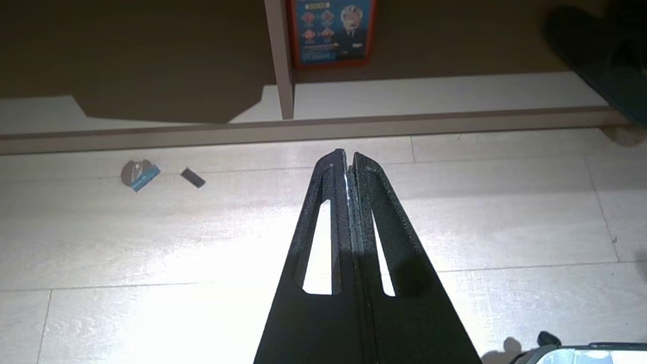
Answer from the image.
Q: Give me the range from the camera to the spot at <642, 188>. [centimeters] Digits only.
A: 76.1
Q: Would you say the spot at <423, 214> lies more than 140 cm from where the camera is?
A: No
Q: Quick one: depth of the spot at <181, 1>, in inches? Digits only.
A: 32.4
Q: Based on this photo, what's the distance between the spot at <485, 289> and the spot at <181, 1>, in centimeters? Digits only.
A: 75.9
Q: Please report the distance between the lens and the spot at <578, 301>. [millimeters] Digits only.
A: 684
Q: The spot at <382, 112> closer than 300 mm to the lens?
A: No
